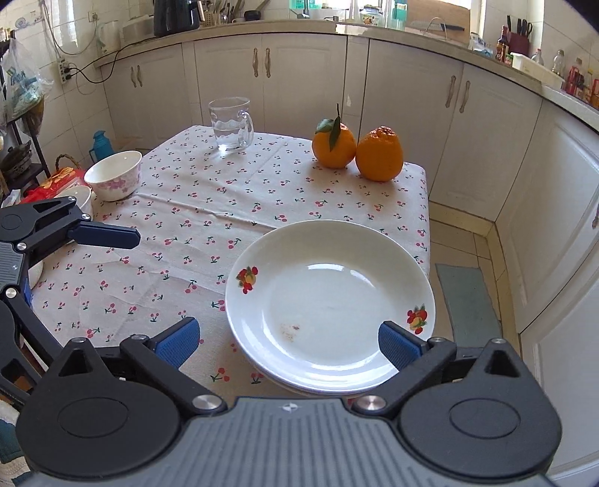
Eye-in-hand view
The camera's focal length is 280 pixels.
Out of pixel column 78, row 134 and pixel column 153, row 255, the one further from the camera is pixel column 78, row 134.
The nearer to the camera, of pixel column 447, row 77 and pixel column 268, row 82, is pixel column 447, row 77.
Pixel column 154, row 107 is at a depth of 1.354 m.
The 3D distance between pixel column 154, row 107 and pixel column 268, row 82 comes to 0.776 m.
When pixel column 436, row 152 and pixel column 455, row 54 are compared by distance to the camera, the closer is pixel column 455, row 54.
